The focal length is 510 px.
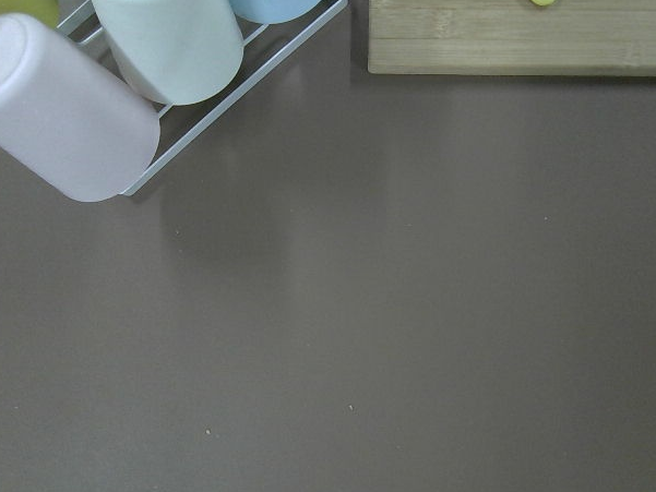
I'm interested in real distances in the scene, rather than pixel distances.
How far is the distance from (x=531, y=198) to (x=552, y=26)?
12.3 centimetres

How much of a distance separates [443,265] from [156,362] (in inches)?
9.15

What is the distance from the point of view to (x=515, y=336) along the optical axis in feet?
1.24

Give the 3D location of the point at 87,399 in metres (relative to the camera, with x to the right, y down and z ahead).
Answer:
(-0.187, 0.120, 0.398)

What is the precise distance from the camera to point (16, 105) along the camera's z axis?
0.768 ft

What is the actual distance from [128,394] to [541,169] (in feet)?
1.18

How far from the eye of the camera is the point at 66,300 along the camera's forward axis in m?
0.40

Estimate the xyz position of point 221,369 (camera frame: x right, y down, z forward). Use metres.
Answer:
(-0.082, 0.095, 0.391)

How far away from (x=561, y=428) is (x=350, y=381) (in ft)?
0.52

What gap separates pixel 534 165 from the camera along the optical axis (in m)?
0.38

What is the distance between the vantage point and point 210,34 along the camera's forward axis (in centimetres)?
27.3

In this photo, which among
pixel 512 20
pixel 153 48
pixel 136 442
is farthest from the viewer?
pixel 136 442

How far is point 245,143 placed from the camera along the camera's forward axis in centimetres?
39.2

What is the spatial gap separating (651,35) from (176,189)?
36.6cm

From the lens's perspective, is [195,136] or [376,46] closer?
[376,46]

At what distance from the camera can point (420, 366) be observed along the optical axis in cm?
38.1

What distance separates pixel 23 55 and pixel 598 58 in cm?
35.8

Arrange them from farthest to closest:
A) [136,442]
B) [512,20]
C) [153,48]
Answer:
[136,442] → [512,20] → [153,48]

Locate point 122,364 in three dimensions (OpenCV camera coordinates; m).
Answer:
(-0.159, 0.092, 0.396)

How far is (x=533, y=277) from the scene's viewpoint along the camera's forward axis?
1.235ft

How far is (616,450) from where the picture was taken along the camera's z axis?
37.1 centimetres

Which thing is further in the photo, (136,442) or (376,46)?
(136,442)

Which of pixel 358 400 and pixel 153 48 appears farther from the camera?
pixel 358 400
